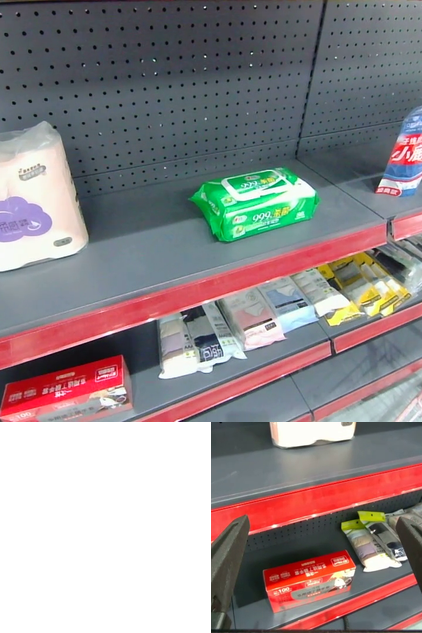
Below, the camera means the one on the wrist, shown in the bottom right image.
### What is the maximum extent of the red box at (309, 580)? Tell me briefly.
At full length, the red box at (309, 580) measures close to 24.3 centimetres.

